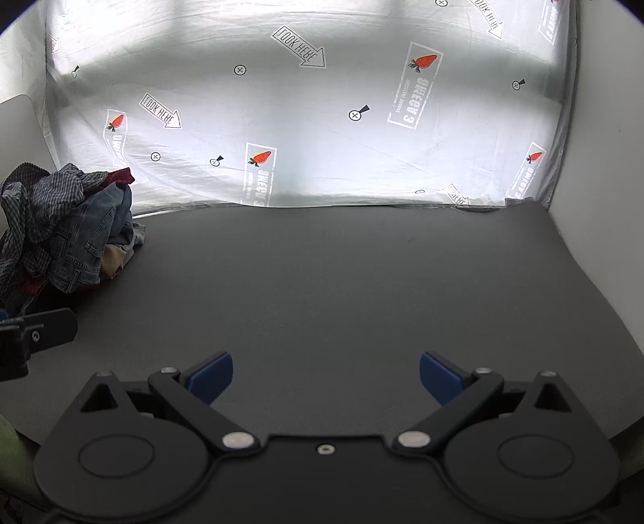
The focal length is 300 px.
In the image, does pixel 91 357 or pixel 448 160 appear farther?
pixel 448 160

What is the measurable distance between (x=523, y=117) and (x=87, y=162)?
4.435 ft

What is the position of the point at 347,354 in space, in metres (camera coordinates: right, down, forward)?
(0.029, 0.115, 0.467)

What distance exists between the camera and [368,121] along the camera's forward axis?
638 millimetres

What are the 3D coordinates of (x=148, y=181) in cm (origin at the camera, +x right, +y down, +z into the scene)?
(-55.1, -30.3, 75.6)

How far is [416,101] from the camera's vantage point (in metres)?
0.601

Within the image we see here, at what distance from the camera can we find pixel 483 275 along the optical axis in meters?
0.627

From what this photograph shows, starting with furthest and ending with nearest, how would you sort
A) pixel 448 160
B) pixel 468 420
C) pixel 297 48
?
1. pixel 448 160
2. pixel 297 48
3. pixel 468 420

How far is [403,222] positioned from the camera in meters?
0.787

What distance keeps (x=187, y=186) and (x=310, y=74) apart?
0.477 meters

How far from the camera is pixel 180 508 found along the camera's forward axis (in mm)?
35

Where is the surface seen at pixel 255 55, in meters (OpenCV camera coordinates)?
(-0.171, -0.522, 0.532)

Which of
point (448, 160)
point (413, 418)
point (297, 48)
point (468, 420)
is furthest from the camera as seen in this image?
point (448, 160)

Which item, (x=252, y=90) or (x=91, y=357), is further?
(x=252, y=90)

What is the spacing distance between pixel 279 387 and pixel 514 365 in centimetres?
40.4

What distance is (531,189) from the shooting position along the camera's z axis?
0.831m

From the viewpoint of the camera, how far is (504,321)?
1.714ft

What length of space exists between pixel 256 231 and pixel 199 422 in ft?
2.316

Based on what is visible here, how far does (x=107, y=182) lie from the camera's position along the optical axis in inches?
22.66

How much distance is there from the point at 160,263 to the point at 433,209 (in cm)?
76.8

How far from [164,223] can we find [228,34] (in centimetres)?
55.5

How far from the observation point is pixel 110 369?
1.348ft

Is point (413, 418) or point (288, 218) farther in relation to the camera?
point (288, 218)
